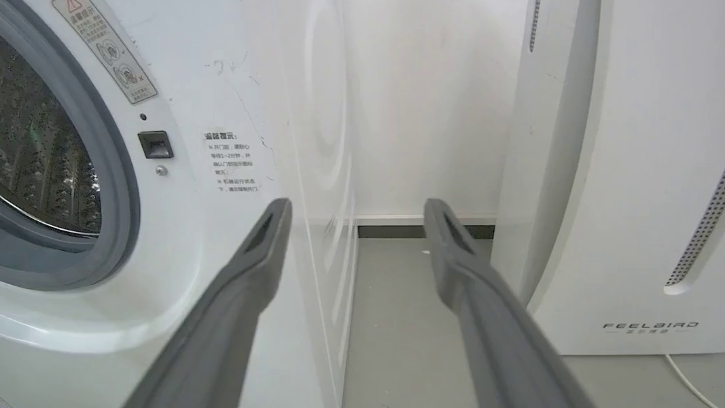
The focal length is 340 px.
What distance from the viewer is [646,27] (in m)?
0.314

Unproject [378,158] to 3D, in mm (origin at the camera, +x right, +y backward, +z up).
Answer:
(37, -790, 107)

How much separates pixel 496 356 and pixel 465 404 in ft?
1.906

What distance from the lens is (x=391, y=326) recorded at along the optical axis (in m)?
0.684

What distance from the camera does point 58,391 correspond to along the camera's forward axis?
44.7cm

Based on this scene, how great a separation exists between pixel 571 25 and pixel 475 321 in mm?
408

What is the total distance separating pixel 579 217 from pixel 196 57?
0.449 metres

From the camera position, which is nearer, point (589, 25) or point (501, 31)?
point (589, 25)

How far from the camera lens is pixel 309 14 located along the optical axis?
1.114 ft

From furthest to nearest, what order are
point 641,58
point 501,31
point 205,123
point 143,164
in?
point 501,31 → point 641,58 → point 143,164 → point 205,123

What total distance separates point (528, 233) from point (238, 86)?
465 millimetres

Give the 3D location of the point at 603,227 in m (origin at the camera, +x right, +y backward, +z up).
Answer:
(0.304, -0.427, -0.030)

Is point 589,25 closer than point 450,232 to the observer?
No

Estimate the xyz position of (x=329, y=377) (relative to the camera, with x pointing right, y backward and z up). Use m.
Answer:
(-0.044, -0.439, -0.224)

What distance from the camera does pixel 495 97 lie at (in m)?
0.690

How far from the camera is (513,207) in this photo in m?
0.572

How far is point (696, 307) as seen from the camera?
0.499 meters

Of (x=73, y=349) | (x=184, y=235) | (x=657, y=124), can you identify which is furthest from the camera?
(x=73, y=349)

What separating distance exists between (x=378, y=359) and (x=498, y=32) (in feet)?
2.142

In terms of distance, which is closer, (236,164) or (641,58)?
(236,164)

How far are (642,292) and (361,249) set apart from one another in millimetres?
570

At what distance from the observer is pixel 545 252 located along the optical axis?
1.680 ft

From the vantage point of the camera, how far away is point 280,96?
242 millimetres
